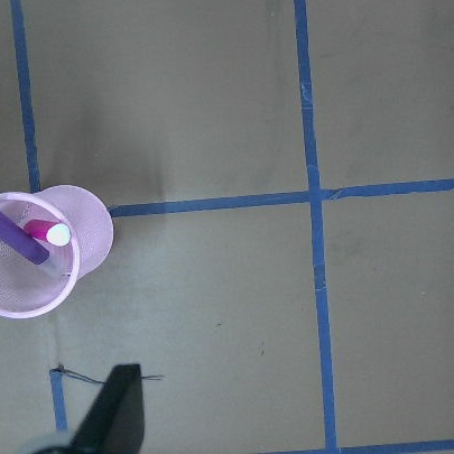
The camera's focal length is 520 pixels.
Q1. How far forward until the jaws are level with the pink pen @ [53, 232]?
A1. Close to 7.8 in.

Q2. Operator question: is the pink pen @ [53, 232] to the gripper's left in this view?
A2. yes

